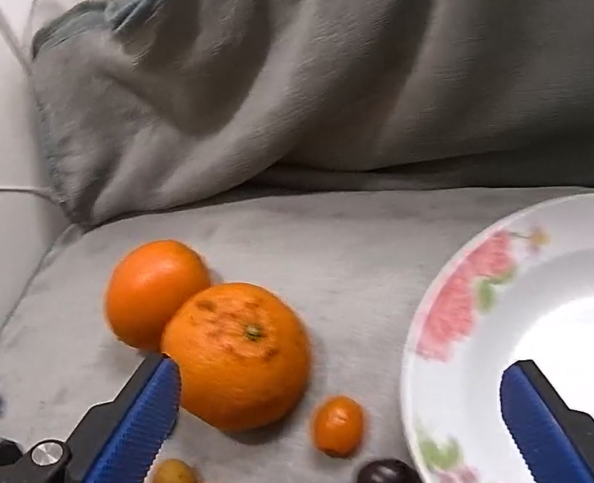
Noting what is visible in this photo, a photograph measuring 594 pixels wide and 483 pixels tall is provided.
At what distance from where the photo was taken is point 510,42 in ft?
0.62

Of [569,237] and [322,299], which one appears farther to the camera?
[322,299]

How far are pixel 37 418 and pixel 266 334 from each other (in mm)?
227

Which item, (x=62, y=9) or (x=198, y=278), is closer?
(x=198, y=278)

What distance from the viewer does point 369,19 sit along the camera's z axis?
0.21 meters

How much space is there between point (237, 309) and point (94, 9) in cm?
28.5

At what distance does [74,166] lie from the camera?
1.316ft

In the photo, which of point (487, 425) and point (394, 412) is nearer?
point (487, 425)

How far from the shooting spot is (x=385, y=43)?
220mm

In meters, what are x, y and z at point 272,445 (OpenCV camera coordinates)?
(-0.014, 0.103, 0.213)

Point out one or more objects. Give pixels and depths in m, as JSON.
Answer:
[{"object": "plate", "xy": [449, 320], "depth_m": 0.193}, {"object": "small orange", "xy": [338, 423], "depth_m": 0.189}]

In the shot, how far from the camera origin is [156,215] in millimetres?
405

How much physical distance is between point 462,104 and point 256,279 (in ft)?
0.55

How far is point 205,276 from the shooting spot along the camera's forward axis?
0.28 m

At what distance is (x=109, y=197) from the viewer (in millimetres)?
411

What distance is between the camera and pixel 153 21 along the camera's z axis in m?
0.25

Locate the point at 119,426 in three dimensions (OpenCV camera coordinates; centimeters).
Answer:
(-3.7, 3.7, 8.2)

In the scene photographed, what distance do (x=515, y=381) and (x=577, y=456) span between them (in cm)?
3.3
